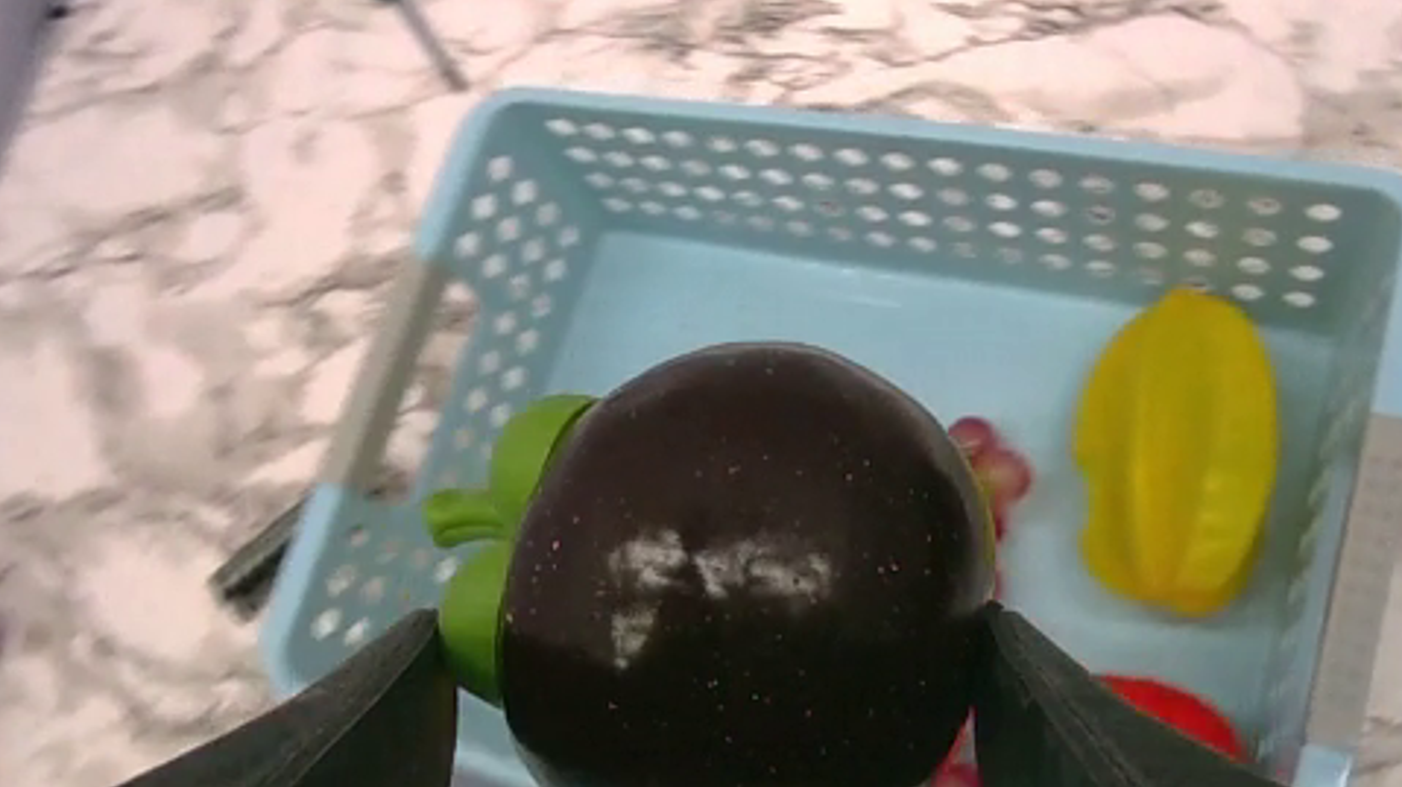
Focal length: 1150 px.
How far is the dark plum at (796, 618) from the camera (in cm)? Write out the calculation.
Physical size ≈ 5.6 cm
Endpoints: (508, 567), (975, 650)
Size in the image = √((975 − 508)² + (650 − 567)²) = 474 px
Distance = focal length × physical size / size in the image = 1150 × 5.6 / 474 = 13.6 cm
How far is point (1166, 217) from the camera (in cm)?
32.7
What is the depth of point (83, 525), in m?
0.497
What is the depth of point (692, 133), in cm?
36.4
